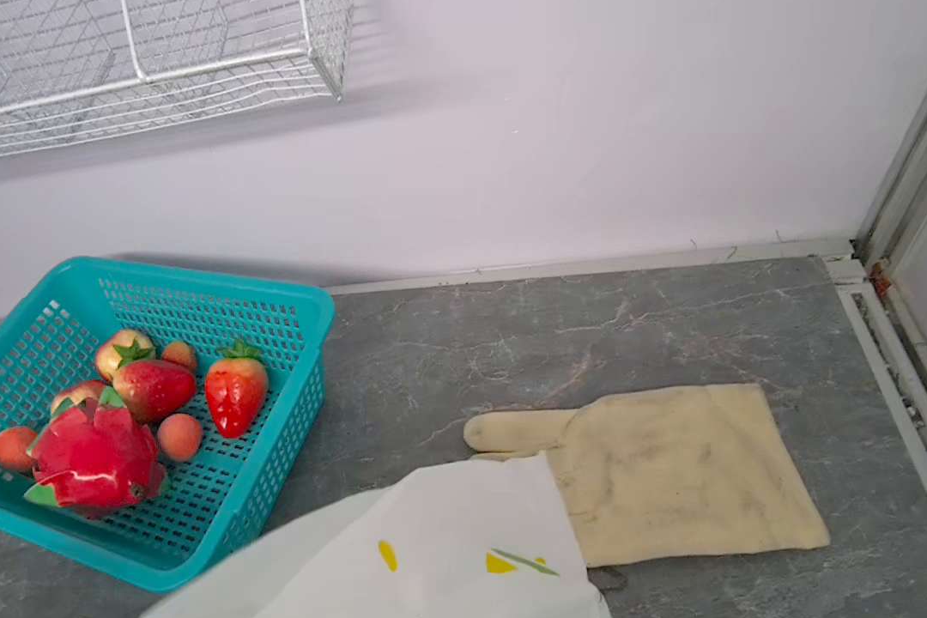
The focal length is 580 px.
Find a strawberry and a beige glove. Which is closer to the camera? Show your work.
Strawberry: at (235, 384), depth ≈ 55.0 cm
Beige glove: at (675, 474), depth ≈ 44.8 cm
Compare the depths: 44.8 < 55.0
Answer: beige glove
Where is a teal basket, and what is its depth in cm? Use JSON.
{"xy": [166, 538], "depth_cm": 52.1}
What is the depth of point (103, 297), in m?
0.633
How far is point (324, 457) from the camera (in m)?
0.538
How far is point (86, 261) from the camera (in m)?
0.613
